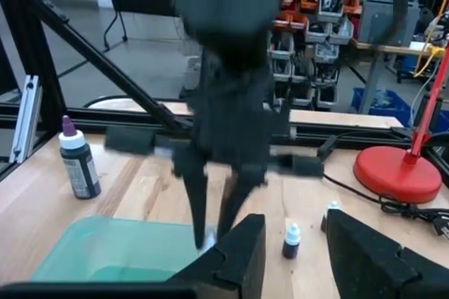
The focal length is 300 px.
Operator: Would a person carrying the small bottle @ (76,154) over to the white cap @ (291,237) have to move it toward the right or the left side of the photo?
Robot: Right
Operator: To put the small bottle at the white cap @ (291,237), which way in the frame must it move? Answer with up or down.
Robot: Down
